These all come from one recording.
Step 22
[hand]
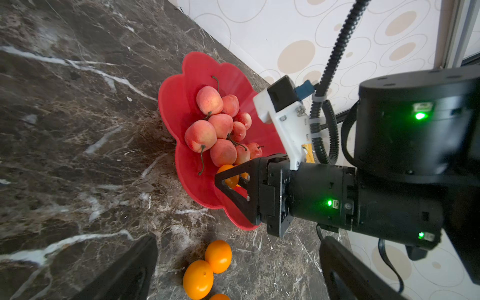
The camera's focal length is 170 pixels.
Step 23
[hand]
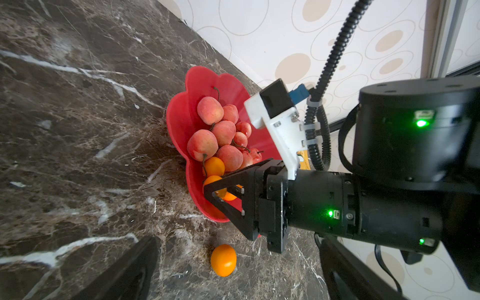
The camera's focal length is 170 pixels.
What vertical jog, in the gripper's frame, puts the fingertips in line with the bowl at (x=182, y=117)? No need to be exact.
Up: 24 mm
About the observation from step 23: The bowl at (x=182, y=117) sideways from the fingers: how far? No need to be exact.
Left: 73 mm
